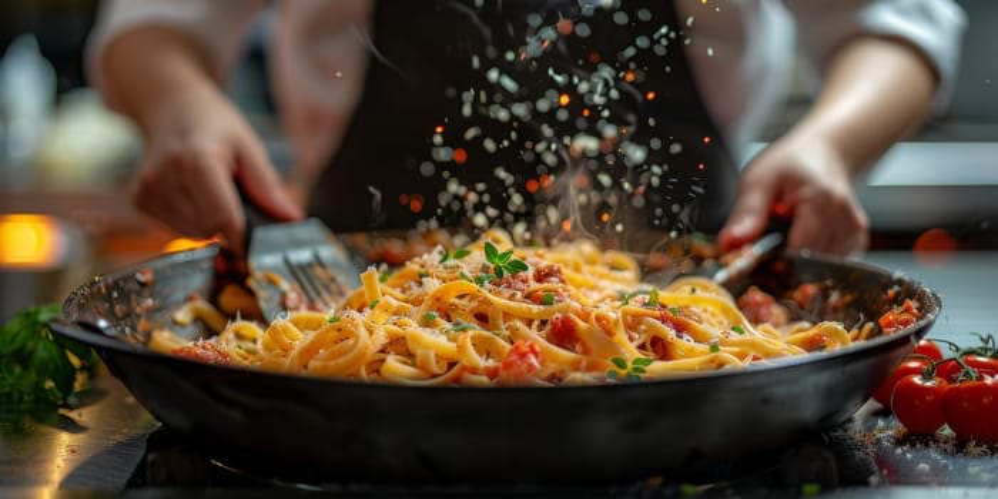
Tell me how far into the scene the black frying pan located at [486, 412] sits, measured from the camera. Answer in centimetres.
about 62.1cm

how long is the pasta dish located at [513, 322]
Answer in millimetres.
about 316mm

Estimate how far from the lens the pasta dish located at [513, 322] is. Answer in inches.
about 28.4in

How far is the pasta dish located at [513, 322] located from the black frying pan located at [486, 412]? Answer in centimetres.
about 10.6cm

